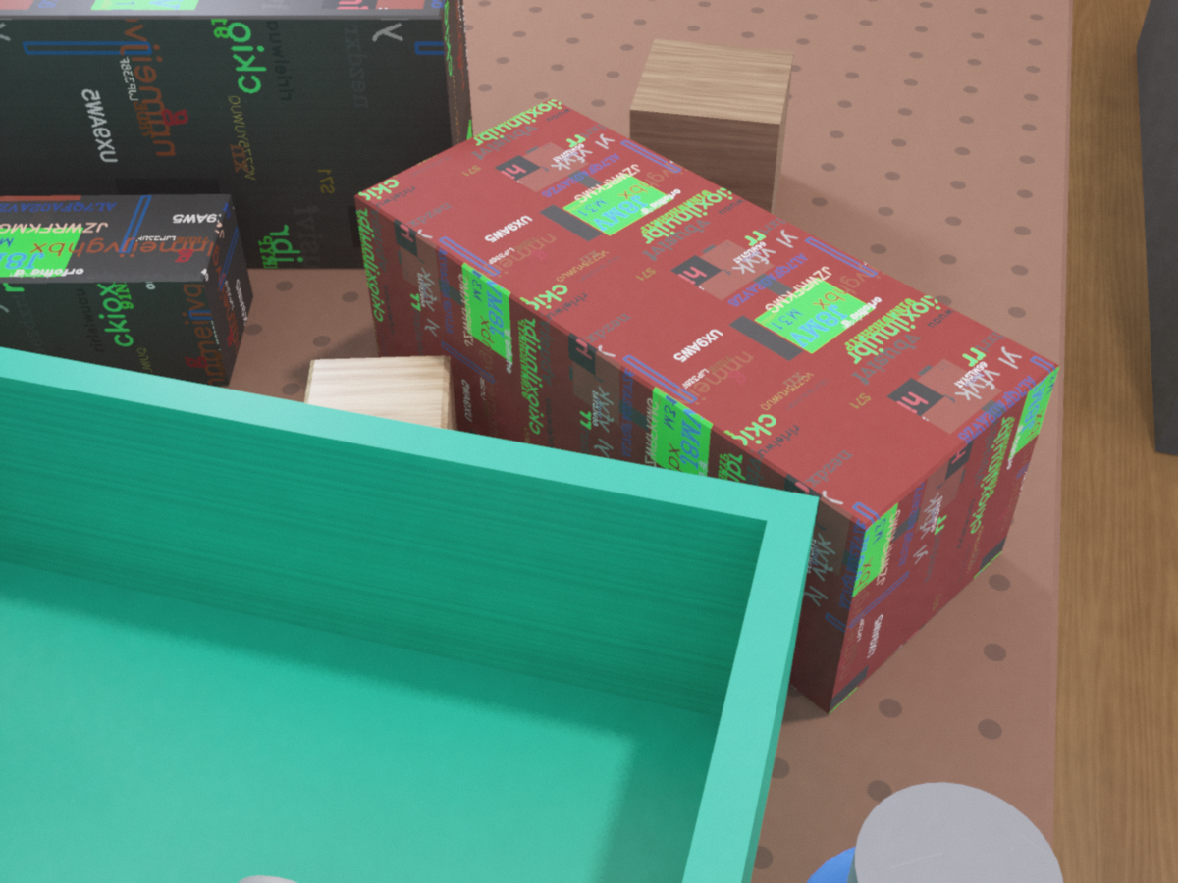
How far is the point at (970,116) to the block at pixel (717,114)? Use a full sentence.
As the crow flies, the point at (970,116) to the block at pixel (717,114) is 14.6 cm.
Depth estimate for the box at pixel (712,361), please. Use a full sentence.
The estimated depth of the box at pixel (712,361) from the camera is 32.4 cm.
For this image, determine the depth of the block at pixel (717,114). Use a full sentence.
The range from the camera to the block at pixel (717,114) is 44.4 cm.
